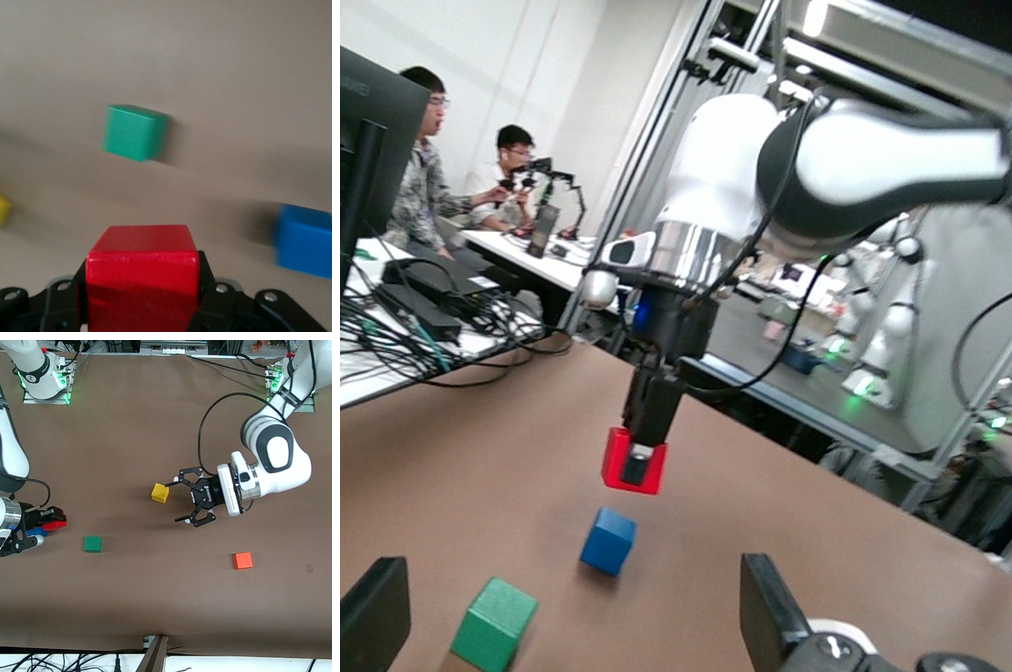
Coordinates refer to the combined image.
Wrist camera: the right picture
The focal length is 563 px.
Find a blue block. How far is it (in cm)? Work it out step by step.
Location: (609, 541)
Edge pixels: (596, 568), (622, 515)
Span in the image = √((622 - 596)² + (568 - 515)²) = 59 px
Real span ≈ 6.4 cm
Distance from the camera = focal length · real span / span in the image = 563 · 6.4 / 59 = 61.1 cm
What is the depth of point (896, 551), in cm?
105.7
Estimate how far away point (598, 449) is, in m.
0.926
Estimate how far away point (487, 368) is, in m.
1.035
